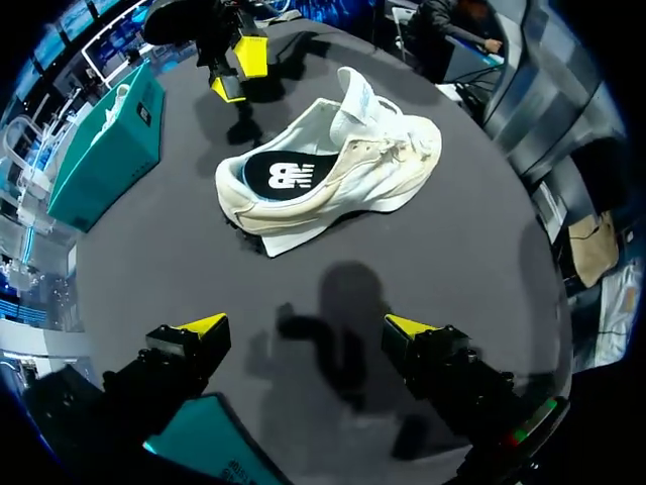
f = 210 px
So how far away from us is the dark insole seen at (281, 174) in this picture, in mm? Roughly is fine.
Approx. 189 millimeters.
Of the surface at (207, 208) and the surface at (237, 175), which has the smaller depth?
The surface at (237, 175).
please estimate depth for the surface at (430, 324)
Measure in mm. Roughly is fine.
Approx. 212 millimeters.
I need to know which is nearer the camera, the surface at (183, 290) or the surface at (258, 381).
The surface at (258, 381).
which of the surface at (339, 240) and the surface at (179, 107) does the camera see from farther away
The surface at (179, 107).
